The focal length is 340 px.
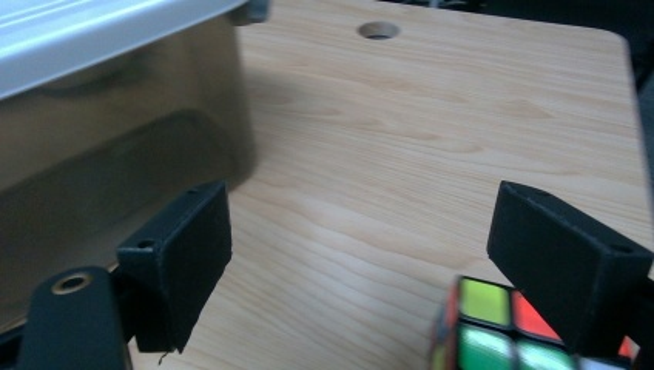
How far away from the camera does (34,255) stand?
17.4cm

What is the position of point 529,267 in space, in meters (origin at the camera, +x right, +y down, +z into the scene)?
(0.048, 0.020, 0.078)

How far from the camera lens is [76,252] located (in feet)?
0.617

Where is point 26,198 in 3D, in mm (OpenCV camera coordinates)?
(-142, 6, 158)

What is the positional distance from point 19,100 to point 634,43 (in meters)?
1.007

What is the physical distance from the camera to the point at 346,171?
0.245 m

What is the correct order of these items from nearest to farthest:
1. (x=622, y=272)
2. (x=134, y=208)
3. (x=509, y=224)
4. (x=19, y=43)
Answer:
(x=622, y=272) → (x=509, y=224) → (x=19, y=43) → (x=134, y=208)

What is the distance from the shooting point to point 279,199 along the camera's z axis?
232 mm

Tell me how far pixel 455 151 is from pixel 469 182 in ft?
0.102

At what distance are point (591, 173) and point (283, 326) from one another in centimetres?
23.0

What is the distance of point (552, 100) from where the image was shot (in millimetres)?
288

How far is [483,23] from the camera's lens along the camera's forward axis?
0.394 m

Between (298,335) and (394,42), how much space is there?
32.4 cm

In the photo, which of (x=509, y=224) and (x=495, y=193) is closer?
(x=509, y=224)

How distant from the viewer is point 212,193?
0.269ft

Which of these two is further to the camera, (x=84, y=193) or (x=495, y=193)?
(x=495, y=193)

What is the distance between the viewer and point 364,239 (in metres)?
0.207
